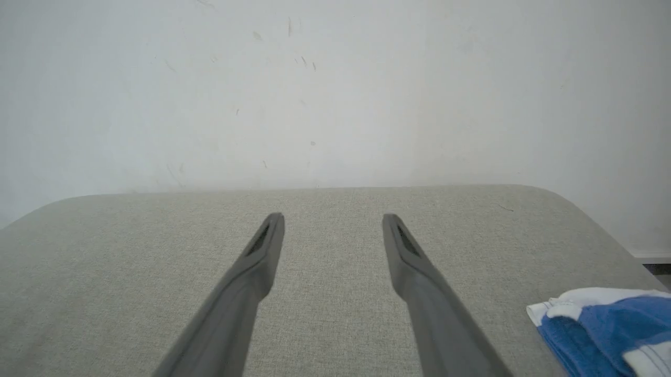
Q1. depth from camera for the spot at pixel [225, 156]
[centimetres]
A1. About 61.4 centimetres.

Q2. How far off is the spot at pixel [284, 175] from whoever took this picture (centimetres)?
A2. About 61.9 centimetres.

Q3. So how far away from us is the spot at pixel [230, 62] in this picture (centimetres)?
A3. About 49.6 centimetres.

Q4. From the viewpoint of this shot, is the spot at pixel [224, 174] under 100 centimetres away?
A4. Yes.

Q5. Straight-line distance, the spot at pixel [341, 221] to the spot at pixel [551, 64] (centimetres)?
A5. About 45.6 centimetres.

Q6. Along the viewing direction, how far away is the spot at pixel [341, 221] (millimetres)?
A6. About 368 millimetres.

